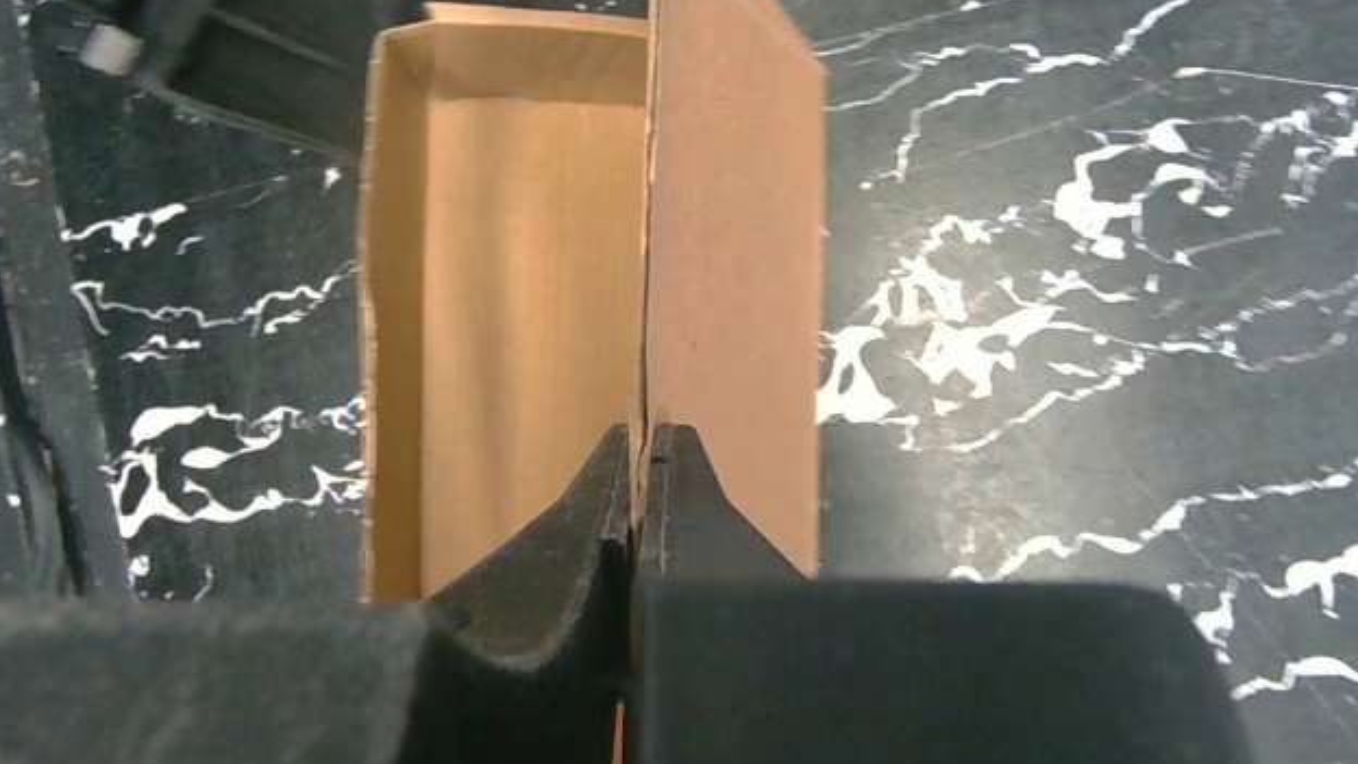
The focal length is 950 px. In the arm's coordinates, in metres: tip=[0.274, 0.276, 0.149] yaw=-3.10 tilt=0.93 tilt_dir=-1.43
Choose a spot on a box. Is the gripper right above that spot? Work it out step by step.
Box: at (597, 144)
Where the gripper would land: (724, 415)
Gap right in the image ≈ -0.035 m
Gap up in the image ≈ 0.080 m
Image right, in the arm's axes = (cos(yaw), sin(yaw)) = (cos(-3.10), sin(-3.10)) = (-0.999, -0.042)
Image up, in the arm's axes = (-sin(yaw), cos(yaw)) = (0.042, -0.999)
Move = gap right × image right + gap up × image up = -0.035 × (-0.999, -0.042) + 0.080 × (0.042, -0.999) = (0.038, -0.078) m
New position = tip + move = (0.274, 0.276) + (0.038, -0.078) = (0.312, 0.198) m
Distance to move = √(0.038² + (-0.078)²) = 0.087 m
Lined up (within 0.02 m)? 0.087 ≥ 0.02, so no
